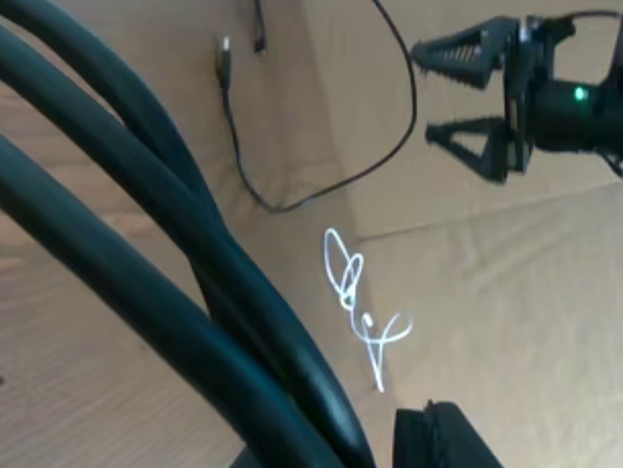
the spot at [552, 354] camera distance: 0.884 m.
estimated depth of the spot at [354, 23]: 0.917 m.
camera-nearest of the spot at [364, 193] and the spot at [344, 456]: The spot at [344, 456].
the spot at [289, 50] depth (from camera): 0.828 m.
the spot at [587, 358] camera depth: 0.871 m.
